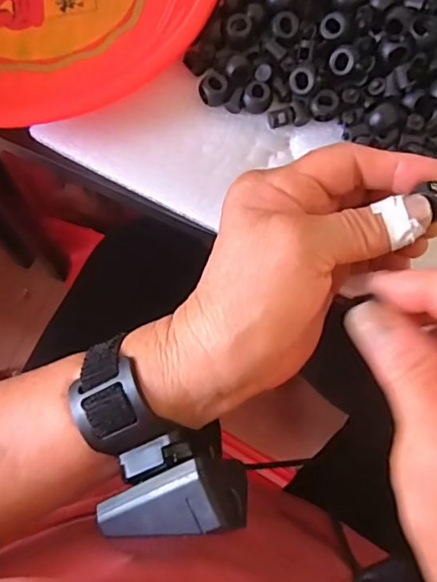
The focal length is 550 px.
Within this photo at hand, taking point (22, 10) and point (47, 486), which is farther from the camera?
point (22, 10)

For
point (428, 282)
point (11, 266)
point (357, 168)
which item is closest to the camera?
point (428, 282)

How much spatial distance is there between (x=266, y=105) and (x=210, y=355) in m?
0.159

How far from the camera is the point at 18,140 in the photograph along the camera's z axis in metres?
0.309

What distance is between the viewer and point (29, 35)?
0.318m

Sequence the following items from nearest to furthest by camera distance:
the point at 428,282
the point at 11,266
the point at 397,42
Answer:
1. the point at 428,282
2. the point at 397,42
3. the point at 11,266

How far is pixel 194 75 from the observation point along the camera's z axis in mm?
314

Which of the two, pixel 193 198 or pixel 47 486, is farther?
pixel 193 198

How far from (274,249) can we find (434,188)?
7.6 centimetres

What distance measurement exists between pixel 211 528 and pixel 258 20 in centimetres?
27.3

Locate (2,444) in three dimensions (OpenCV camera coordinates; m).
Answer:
(-0.101, 0.072, 0.251)

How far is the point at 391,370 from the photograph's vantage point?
0.218 m

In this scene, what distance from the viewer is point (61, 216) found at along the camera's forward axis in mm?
1011

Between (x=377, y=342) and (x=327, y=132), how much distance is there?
0.147m

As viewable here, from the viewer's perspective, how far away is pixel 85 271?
99.1 centimetres

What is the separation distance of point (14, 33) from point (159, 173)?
0.418 ft

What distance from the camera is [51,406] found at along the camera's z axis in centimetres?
25.0

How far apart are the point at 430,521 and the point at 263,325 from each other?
9.2 centimetres

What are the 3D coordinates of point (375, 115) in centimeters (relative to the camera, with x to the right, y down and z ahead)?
(8.6, -9.7, 30.5)

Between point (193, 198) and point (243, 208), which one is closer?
point (243, 208)

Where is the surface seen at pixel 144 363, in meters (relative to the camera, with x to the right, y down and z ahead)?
(-0.032, 0.031, 0.238)

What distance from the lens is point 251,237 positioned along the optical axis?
0.736ft

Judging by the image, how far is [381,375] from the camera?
221 millimetres
